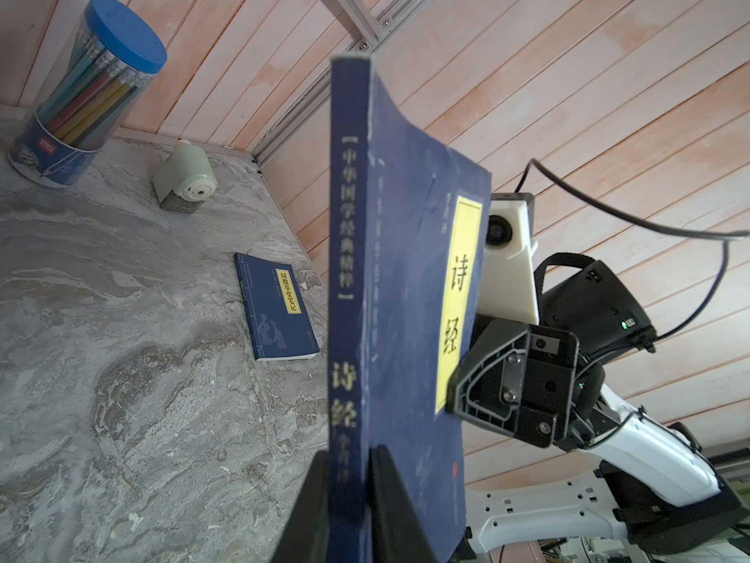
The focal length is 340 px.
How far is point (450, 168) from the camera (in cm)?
13.4
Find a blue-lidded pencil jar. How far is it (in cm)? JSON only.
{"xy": [112, 59], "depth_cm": 30.5}
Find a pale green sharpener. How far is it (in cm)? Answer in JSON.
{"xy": [186, 182], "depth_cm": 47.7}
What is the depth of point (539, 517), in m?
0.452
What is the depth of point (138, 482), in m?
0.326
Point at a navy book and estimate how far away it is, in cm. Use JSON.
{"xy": [408, 191], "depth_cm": 10.2}
